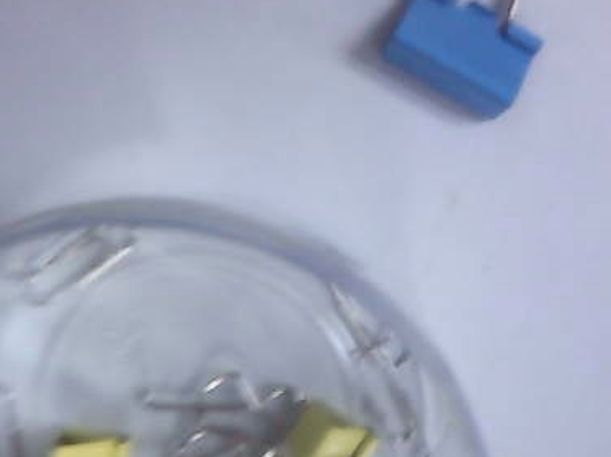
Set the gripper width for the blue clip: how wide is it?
2.4 centimetres
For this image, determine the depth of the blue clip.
13.2 centimetres
